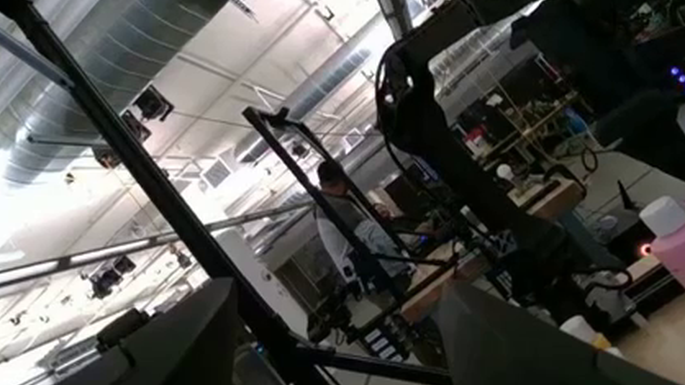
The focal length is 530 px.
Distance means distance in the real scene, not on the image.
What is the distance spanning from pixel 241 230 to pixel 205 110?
119.6cm

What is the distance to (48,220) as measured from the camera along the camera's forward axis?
3.799m

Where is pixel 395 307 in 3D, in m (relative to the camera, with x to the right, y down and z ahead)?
(0.212, 0.470, 2.190)

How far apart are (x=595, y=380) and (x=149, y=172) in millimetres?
819

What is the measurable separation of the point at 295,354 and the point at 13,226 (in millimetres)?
3192

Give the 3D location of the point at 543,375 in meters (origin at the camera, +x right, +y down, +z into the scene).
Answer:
(0.027, 0.024, 0.072)

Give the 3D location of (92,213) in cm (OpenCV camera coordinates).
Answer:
(-204.3, 17.2, 417.1)

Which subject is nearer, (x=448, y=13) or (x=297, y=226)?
(x=448, y=13)

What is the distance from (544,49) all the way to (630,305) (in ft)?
1.166

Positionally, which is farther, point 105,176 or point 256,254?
point 256,254

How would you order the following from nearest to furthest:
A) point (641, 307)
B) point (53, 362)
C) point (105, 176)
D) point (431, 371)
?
point (641, 307) < point (431, 371) < point (105, 176) < point (53, 362)

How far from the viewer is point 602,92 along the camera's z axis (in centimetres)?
51.6

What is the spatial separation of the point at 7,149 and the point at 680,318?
10.304 ft

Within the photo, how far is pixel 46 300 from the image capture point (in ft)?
15.103

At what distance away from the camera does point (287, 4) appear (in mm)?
4183

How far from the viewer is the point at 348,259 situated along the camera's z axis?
261.9 cm

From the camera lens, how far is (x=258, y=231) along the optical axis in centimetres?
506.6

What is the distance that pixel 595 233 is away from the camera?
7.985ft

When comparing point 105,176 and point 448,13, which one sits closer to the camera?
point 448,13

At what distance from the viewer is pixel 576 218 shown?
204.7 cm

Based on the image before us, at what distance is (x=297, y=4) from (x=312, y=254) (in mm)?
2222

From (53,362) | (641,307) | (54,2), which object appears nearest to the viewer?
(641,307)

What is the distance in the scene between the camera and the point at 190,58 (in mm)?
3862
